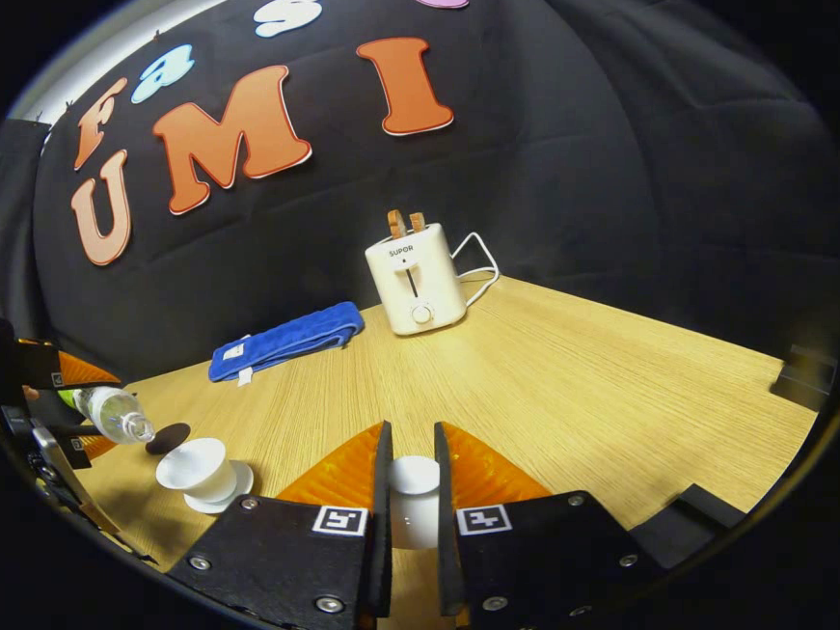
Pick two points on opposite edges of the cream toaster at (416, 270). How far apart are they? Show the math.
True size ≈ 12.2 cm
Edge pixels: (375, 285), (450, 258)
Apparent size = sqrt((450 - 375)^2 + (285 - 258)^2) = 80 px
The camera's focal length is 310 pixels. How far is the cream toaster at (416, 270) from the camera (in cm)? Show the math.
Depth = focal length * true size / apparent size = 310 * 12.2 / 80 = 47.3 cm
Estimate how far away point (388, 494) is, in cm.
8.0
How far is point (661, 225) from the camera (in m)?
0.495
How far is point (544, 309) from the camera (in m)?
0.401
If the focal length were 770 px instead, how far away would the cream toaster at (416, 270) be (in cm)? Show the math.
Depth = focal length * true size / apparent size = 770 * 12.2 / 80 = 117.4 cm
